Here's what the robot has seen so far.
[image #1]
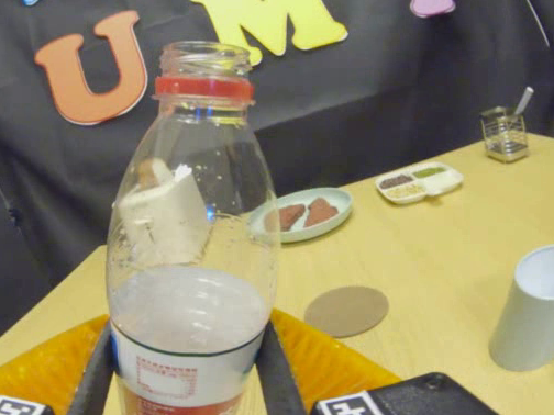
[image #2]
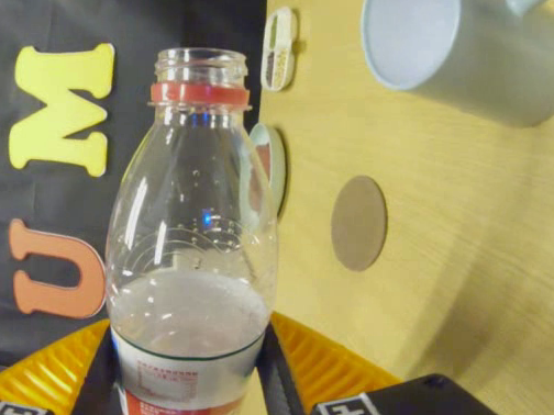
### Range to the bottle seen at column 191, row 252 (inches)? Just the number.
3.9

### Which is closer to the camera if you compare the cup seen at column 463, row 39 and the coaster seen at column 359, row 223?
cup

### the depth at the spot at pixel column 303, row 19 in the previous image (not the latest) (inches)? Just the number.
31.3

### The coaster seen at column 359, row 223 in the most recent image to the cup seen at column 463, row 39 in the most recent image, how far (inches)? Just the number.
10.8

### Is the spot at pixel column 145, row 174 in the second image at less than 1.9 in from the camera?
no

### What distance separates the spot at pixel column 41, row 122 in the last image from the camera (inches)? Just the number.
27.5

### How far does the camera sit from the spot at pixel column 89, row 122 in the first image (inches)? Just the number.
32.0

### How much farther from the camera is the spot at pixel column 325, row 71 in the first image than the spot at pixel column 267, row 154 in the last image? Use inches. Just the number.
8.9

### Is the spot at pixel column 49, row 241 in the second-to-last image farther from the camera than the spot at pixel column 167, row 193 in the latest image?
yes

